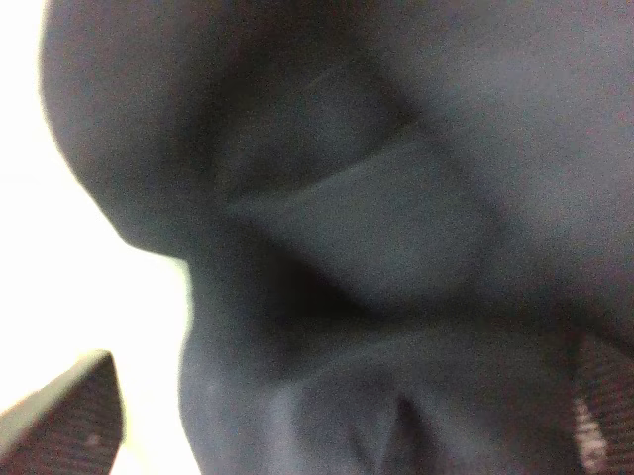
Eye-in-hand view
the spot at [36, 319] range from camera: 262 mm.
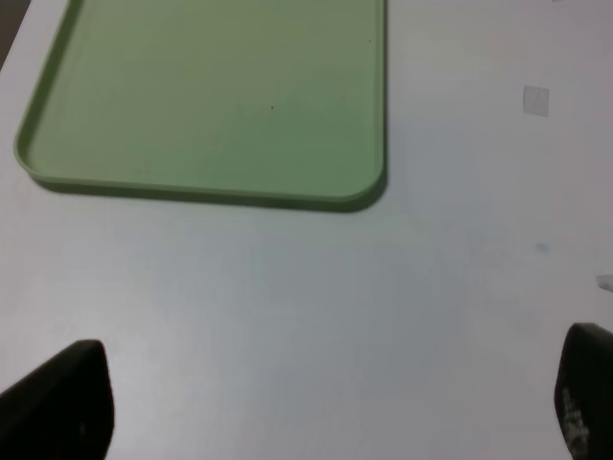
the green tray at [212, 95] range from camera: 459 mm.
